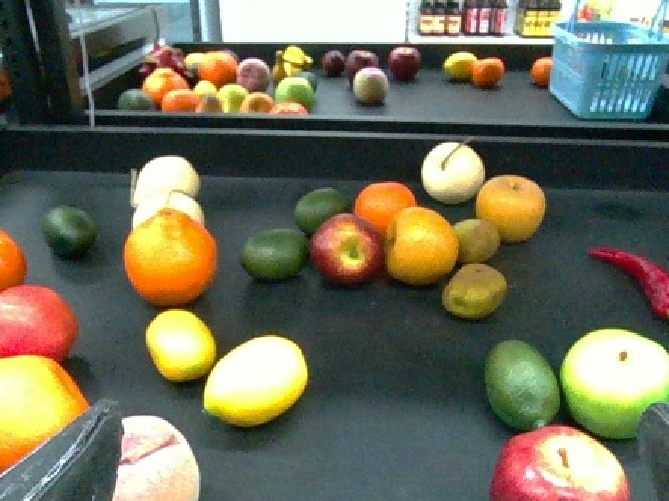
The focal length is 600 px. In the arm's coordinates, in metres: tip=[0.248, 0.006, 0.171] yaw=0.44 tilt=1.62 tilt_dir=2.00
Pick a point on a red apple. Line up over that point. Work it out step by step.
Red apple: pixel (561, 492)
Spot straight below the gripper: below the picture
Offset right in the picture ≈ 0.127 m
Offset up in the picture ≈ 0.183 m
Picture right, in the arm's axes = (cos(yaw), sin(yaw)) = (cos(0.44), sin(0.44)) = (0.905, 0.426)
Picture up, in the arm's axes = (-sin(yaw), cos(yaw)) = (-0.426, 0.905)
Move = offset right × picture right + offset up × picture up = 0.127 × (0.905, 0.426) + 0.183 × (-0.426, 0.905) = (0.037, 0.220) m
New position = tip + move = (0.248, 0.006) + (0.037, 0.220) = (0.285, 0.226) m
Distance to move = √(0.037² + 0.220²) = 0.223 m
Lined up already (within 0.02 m)? 0.223 ≥ 0.02, so no
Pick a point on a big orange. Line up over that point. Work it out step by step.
Big orange: pixel (2, 415)
Spot straight below the gripper: below the picture
Offset right in the picture ≈ -0.226 m
Offset up in the picture ≈ 0.234 m
Picture right, in the arm's axes = (cos(yaw), sin(yaw)) = (cos(0.44), sin(0.44)) = (0.905, 0.426)
Picture up, in the arm's axes = (-sin(yaw), cos(yaw)) = (-0.426, 0.905)
Move = offset right × picture right + offset up × picture up = -0.226 × (0.905, 0.426) + 0.234 × (-0.426, 0.905) = (-0.304, 0.115) m
New position = tip + move = (0.248, 0.006) + (-0.304, 0.115) = (-0.056, 0.121) m
Distance to move = √((-0.304)² + 0.115²) = 0.325 m
Lined up already (within 0.02 m)? 0.325 ≥ 0.02, so no
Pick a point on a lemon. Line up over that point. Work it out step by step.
Lemon: pixel (255, 381)
Spot straight below the gripper: below the picture
Offset right in the picture ≈ -0.071 m
Offset up in the picture ≈ 0.321 m
Picture right, in the arm's axes = (cos(yaw), sin(yaw)) = (cos(0.44), sin(0.44)) = (0.905, 0.426)
Picture up, in the arm's axes = (-sin(yaw), cos(yaw)) = (-0.426, 0.905)
Move = offset right × picture right + offset up × picture up = -0.071 × (0.905, 0.426) + 0.321 × (-0.426, 0.905) = (-0.201, 0.260) m
New position = tip + move = (0.248, 0.006) + (-0.201, 0.260) = (0.047, 0.266) m
Distance to move = √((-0.201)² + 0.260²) = 0.329 m
Lined up already (within 0.02 m)? 0.329 ≥ 0.02, so no
